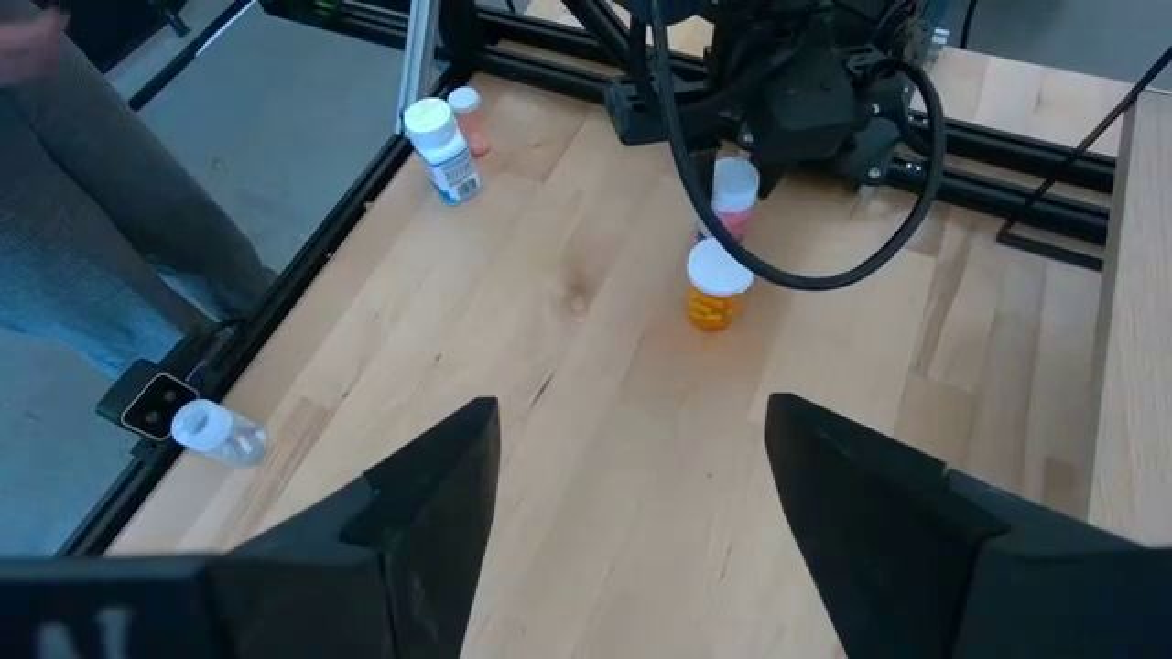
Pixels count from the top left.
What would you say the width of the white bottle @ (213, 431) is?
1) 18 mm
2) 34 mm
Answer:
2
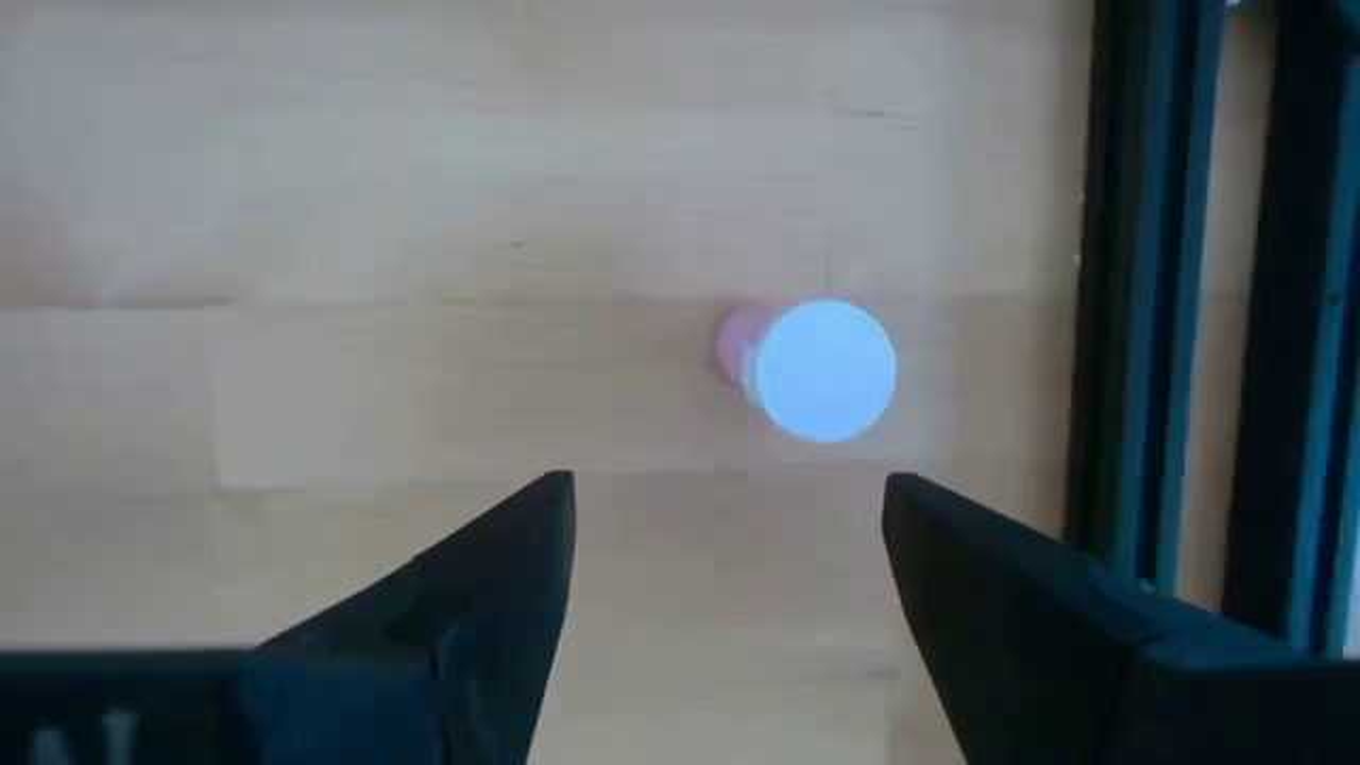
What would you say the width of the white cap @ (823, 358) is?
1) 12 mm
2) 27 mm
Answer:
2
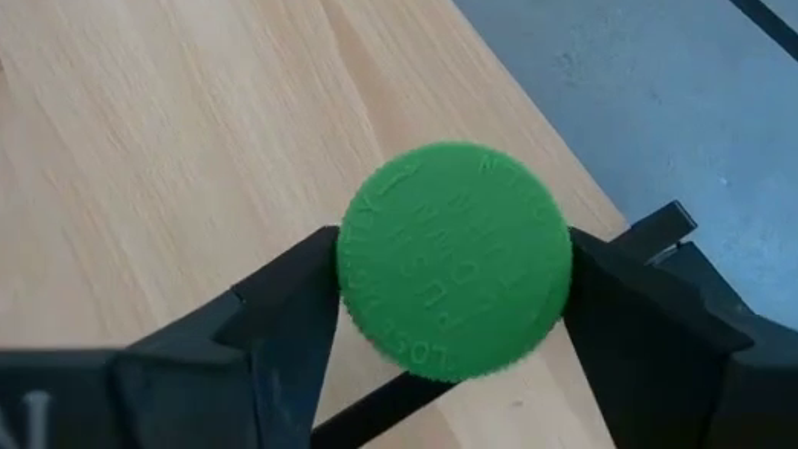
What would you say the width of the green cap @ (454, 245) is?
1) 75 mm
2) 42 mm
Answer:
2
